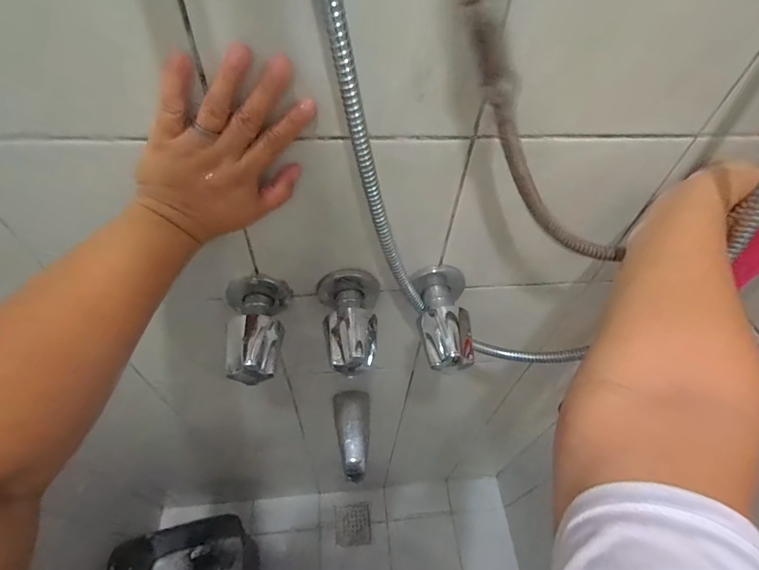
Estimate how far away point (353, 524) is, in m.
1.182
